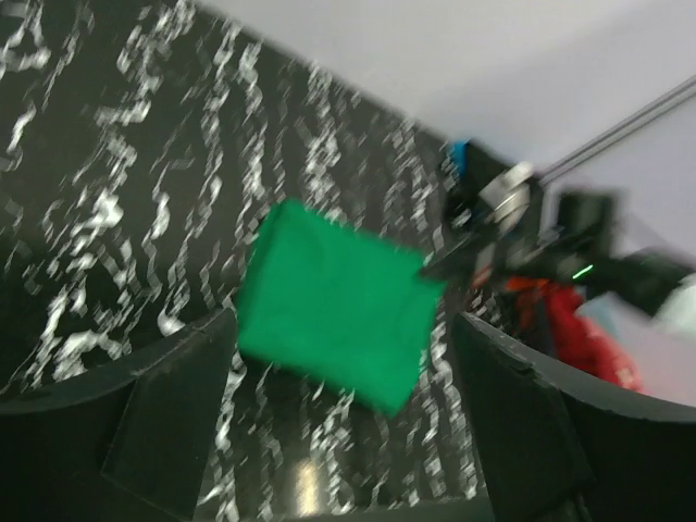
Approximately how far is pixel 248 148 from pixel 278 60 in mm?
221

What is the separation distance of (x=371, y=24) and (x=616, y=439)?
2.509 feet

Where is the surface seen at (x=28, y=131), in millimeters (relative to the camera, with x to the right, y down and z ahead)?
(-321, -134, 419)

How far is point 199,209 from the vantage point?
19.62 inches

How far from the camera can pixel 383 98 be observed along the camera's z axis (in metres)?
0.842

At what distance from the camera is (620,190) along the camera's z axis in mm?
926

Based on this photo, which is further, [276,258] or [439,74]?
[439,74]

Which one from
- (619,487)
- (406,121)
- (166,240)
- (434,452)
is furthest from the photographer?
(406,121)

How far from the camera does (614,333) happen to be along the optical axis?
868 millimetres

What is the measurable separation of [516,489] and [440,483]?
499mm

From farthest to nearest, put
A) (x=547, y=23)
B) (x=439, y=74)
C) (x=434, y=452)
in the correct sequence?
(x=439, y=74) → (x=547, y=23) → (x=434, y=452)

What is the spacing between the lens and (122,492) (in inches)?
3.30

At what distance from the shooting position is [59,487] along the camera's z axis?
0.219 feet

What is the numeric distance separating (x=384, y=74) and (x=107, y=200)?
0.558 metres

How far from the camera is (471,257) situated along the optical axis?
54.4cm

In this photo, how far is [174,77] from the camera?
559 mm

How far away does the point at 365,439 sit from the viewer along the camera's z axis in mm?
503

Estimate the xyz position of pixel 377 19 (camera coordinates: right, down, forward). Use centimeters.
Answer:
(4.7, -40.5, 69.3)

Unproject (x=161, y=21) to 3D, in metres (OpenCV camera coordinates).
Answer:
(-0.264, -0.342, 0.588)

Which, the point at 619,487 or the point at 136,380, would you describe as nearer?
the point at 619,487

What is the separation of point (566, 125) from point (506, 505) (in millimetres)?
1007

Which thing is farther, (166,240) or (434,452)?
(434,452)

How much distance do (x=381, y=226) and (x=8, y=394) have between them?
1.651 feet
